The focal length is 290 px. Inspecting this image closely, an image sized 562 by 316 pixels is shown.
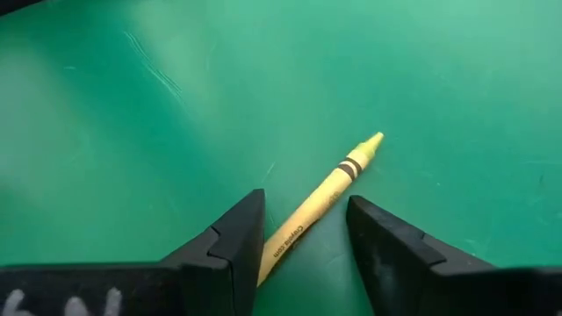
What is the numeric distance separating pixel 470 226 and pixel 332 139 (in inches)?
2.30

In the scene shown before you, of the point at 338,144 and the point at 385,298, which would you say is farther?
the point at 338,144

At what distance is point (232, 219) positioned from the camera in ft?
0.27

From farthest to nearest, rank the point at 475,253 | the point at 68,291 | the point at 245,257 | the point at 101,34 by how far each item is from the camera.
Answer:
the point at 101,34
the point at 475,253
the point at 245,257
the point at 68,291

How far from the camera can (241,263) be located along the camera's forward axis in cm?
6.0

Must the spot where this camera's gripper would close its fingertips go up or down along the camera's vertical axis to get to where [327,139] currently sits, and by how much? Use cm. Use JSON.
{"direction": "up", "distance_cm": 2.7}

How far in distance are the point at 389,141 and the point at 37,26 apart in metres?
0.18

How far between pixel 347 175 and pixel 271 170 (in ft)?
0.10

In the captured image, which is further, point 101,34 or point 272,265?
point 101,34

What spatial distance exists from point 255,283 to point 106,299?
4.3 centimetres

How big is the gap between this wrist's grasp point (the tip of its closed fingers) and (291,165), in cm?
1.8

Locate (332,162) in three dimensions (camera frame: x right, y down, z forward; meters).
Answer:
(0.019, 0.001, 0.112)

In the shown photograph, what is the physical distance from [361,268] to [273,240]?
0.03 metres

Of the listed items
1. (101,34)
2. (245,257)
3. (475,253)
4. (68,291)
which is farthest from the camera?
(101,34)

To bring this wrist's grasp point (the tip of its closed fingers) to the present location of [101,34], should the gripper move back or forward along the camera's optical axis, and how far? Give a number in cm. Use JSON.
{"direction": "forward", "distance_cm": 3.4}

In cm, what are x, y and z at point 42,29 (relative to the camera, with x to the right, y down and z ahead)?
(-12.5, -6.7, 14.7)

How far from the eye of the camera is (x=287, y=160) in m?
0.11

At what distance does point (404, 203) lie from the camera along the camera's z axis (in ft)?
0.34

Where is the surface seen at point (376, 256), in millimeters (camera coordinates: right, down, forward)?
(25, 27, 79)

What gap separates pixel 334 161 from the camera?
113mm

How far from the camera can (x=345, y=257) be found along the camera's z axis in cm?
10.1

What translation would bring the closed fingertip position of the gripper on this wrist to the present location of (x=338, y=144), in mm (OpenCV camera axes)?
(11, -24, 6)

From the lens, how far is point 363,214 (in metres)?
0.09

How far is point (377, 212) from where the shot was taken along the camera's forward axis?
86 millimetres

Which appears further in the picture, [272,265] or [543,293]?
[272,265]

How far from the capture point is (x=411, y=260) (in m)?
0.06
